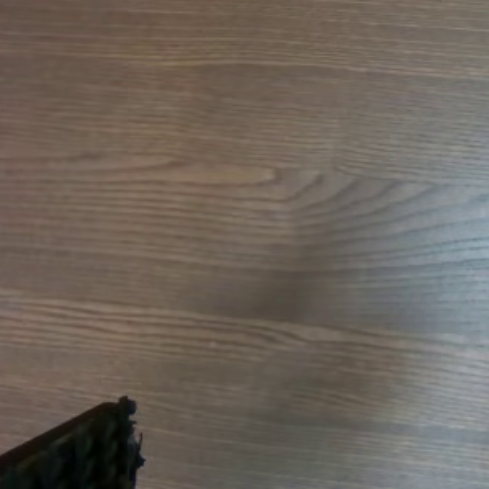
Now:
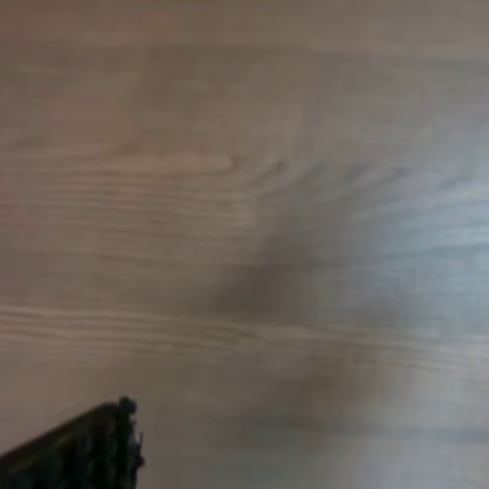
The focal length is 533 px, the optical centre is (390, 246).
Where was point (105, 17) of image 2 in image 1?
[163, 39]
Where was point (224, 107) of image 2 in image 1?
[269, 123]
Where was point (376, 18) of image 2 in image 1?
[412, 42]
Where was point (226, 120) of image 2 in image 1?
[271, 135]
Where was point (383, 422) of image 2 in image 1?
[410, 422]
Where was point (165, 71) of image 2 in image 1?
[216, 89]
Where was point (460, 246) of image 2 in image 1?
[487, 257]
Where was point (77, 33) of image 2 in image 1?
[137, 54]
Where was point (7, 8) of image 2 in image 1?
[76, 31]
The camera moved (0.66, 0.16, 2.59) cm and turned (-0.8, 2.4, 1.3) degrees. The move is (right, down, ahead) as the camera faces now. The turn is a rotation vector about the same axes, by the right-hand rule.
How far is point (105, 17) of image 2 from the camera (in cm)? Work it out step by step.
Same point in image 1: (163, 39)
Lens distortion: small
With the camera's turn undone = (163, 39) rotated by (0.8, -2.4, -1.3) degrees = (130, 32)
Shift in x = 130 − 105 = 25 px
Pixels from centre = 130 − 390 = -260 px
Depth = (focal length × move right − pixels from centre × move ahead) ÷ shift = (533 × 0.66 − (-260) × 2.59) ÷ 25 = (351.78 − (-673.4)) ÷ 25 = 1025.18 ÷ 25 = 41.0 cm
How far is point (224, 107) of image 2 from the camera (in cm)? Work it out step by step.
Same point in image 1: (269, 123)
Lens distortion: small
With the camera's turn undone = (269, 123) rotated by (0.8, -2.4, -1.3) degrees = (242, 117)
Shift in x = 242 − 224 = 18 px
Pixels from centre = 242 − 390 = -148 px
Depth = (focal length × move right − pixels from centre × move ahead) ÷ shift = (533 × 0.66 − (-148) × 2.59) ÷ 18 = (351.78 − (-383.32)) ÷ 18 = 735.1 ÷ 18 = 40.8 cm
